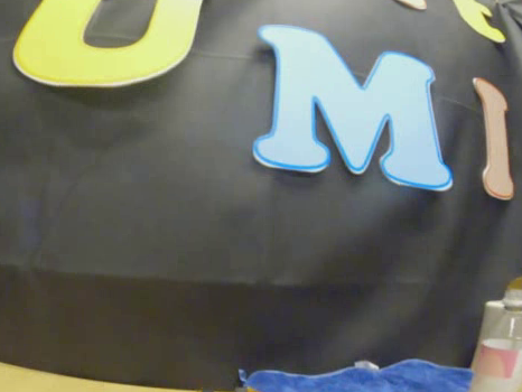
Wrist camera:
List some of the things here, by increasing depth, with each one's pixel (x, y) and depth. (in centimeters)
1. blue letter M: [310, 74]; 56.1 cm
2. brown letter I: [497, 180]; 61.0 cm

